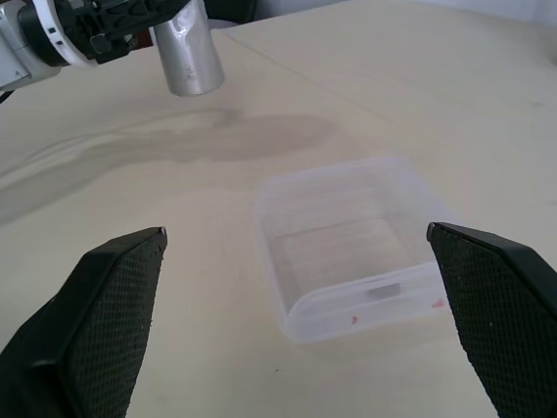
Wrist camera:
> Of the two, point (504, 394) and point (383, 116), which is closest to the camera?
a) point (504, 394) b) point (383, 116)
a
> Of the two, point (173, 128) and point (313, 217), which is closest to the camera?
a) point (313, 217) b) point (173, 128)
a
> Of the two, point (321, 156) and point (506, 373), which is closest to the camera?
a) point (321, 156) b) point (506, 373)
b
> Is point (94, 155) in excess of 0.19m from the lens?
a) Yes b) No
a
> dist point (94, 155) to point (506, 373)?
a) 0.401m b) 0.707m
a
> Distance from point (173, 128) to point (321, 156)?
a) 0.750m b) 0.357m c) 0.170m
c
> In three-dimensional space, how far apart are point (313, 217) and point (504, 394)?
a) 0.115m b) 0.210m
b
